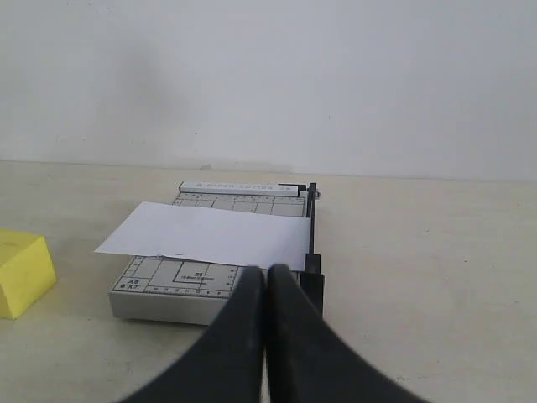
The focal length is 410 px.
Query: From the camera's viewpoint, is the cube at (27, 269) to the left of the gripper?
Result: Yes.
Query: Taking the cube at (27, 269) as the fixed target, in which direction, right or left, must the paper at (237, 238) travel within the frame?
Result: left
